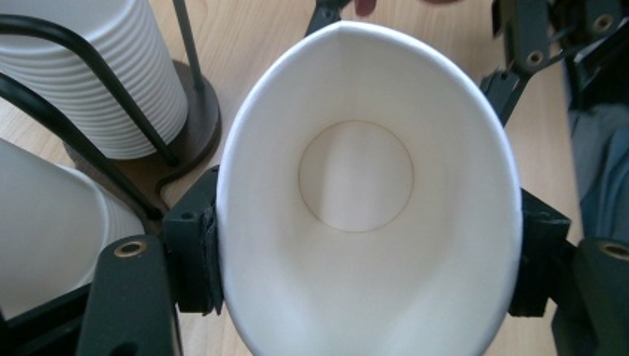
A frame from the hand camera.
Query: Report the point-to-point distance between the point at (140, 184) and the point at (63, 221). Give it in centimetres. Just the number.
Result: 8.6
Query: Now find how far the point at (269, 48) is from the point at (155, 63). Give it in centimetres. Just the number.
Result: 12.7
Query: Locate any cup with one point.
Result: (356, 223)
